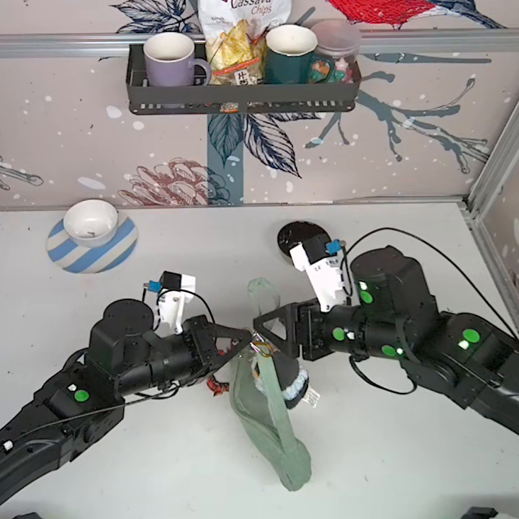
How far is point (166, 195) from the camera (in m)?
1.26
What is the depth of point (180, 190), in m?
1.25
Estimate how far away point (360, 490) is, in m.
0.83
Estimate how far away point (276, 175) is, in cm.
123.9
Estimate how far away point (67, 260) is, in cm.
113.3
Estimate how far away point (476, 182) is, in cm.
123.0
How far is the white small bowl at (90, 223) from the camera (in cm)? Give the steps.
Endpoints: (63, 223), (118, 223)
True size: about 12.0 cm
Size in the image = 118 - 63 = 55 px
Focal length: about 510 px
Distance = focal length * true size / size in the image = 510 * 12.0 / 55 = 111.3 cm
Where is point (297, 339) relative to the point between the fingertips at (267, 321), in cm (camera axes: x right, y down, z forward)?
2.5, 0.9, -8.9
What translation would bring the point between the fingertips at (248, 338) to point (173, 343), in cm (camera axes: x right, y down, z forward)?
-10.0, -0.5, -6.6
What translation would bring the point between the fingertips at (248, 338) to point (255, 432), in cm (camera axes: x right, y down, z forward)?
1.3, 14.1, 3.1
